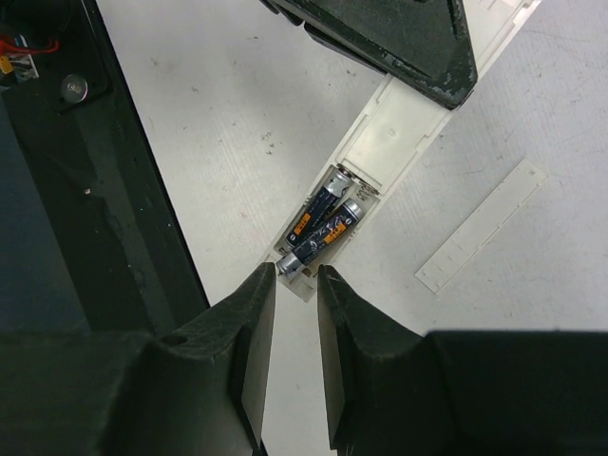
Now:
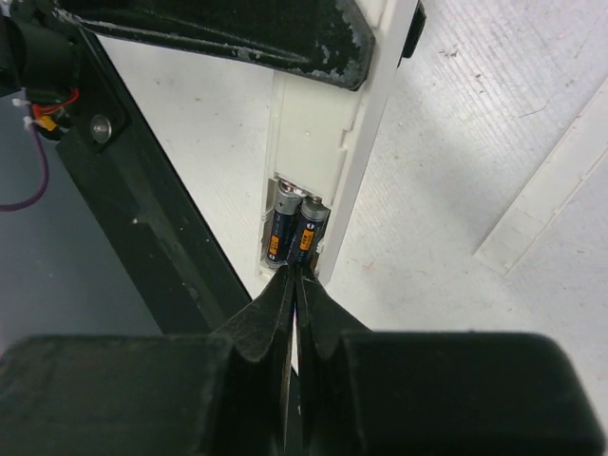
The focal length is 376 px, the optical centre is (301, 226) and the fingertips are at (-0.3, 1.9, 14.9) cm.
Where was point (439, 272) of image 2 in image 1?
[385, 284]
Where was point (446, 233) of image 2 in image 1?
[396, 252]
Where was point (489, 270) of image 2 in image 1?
[425, 287]
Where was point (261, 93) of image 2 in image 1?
[261, 102]
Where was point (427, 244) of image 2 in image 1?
[380, 260]
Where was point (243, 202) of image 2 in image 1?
[219, 195]
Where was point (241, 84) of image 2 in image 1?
[243, 89]
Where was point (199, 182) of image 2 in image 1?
[175, 168]
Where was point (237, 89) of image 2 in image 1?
[237, 92]
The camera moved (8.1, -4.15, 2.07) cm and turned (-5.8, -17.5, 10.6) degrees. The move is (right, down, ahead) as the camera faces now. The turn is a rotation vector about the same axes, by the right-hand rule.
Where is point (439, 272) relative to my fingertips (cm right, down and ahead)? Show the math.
Same point in image 1: (385, 284)
Lens distortion: small
Corrected for the turn = (385, 284) rotated by (5.8, 17.5, -10.6) degrees = (524, 221)
Shift in x = 524 - 439 = 85 px
Pixels from centre = 524 - 301 = 223 px
Depth = (focal length * move right - pixels from centre * move ahead) / shift = (376 * 8.1 - 223 * 2.07) / 85 = (3045.6 - 461.61) / 85 = 2583.99 / 85 = 30.4 cm
Right of the camera = (x - centre x) * depth / focal length = (439 - 301) * 30.4 / 376 = 11.2 cm
Down from the camera = (y - centre y) * depth / focal length = (272 - 226) * 30.4 / 376 = 3.7 cm
Offset = (right, down, depth) - fingertips = (11.2, 3.7, 30.4) - (-0.3, 1.9, 14.9) = (11.5, 1.8, 15.5) cm
Would closing now pinch that exact spot? no
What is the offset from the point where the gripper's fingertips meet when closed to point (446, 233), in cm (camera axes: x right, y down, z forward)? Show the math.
Same point in image 1: (396, 252)
Lens distortion: small
Corrected for the turn = (396, 252) rotated by (5.8, 17.5, -10.6) degrees = (533, 183)
Shift in x = 533 - 446 = 87 px
Pixels from centre = 533 - 301 = 232 px
Depth = (focal length * move right - pixels from centre * move ahead) / shift = (376 * 8.1 - 232 * 2.07) / 87 = (3045.6 - 480.24) / 87 = 2565.36 / 87 = 29.5 cm
Right of the camera = (x - centre x) * depth / focal length = (446 - 301) * 29.5 / 376 = 11.4 cm
Down from the camera = (y - centre y) * depth / focal length = (233 - 226) * 29.5 / 376 = 0.5 cm
Offset = (right, down, depth) - fingertips = (11.4, 0.5, 29.5) - (-0.3, 1.9, 14.9) = (11.7, -1.4, 14.6) cm
Would closing now pinch that exact spot? no
